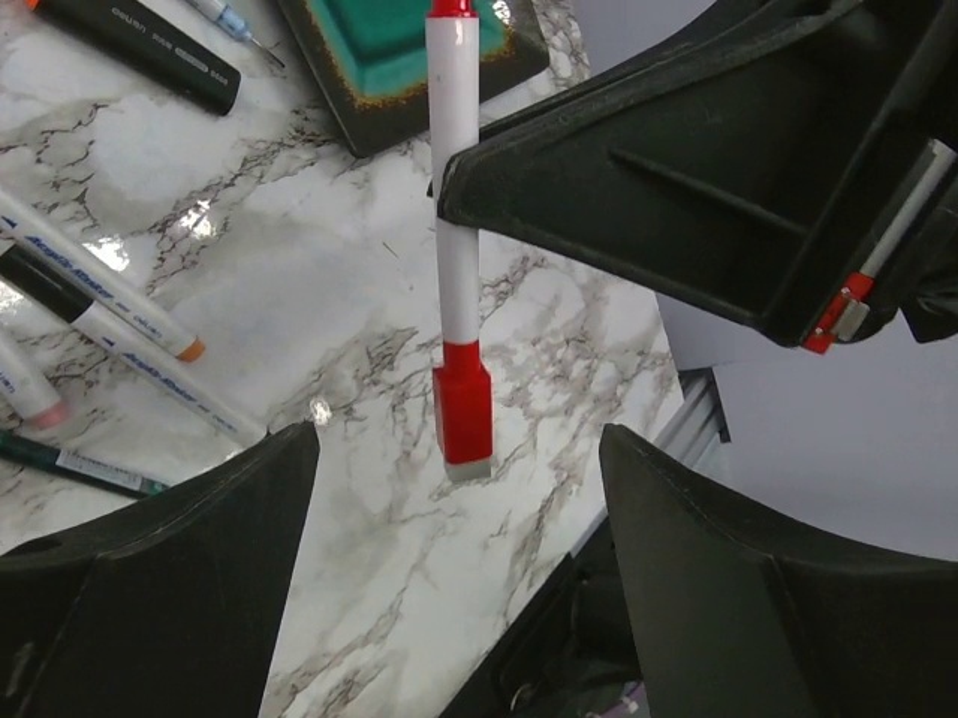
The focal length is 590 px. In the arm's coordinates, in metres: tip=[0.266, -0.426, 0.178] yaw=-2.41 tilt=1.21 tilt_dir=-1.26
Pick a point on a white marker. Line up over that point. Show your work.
White marker: pixel (32, 231)
Going straight down, the gripper lands at: (457, 440)
Gap right in the picture ≈ -0.071 m
Gap up in the picture ≈ 0.075 m
Picture right, in the arm's axes = (cos(yaw), sin(yaw)) = (cos(-2.41), sin(-2.41)) = (-0.744, -0.668)
Picture up, in the arm's axes = (-sin(yaw), cos(yaw)) = (0.668, -0.744)
Move = gap right * picture right + gap up * picture up = -0.071 * (-0.744, -0.668) + 0.075 * (0.668, -0.744) = (0.103, -0.008) m
New position = tip + move = (0.266, -0.426) + (0.103, -0.008) = (0.369, -0.434) m
Length of the move = sqrt(0.103^2 + (-0.008)^2) = 0.103 m
Lined up before the move (within 0.02 m)? 0.103 >= 0.02, so no
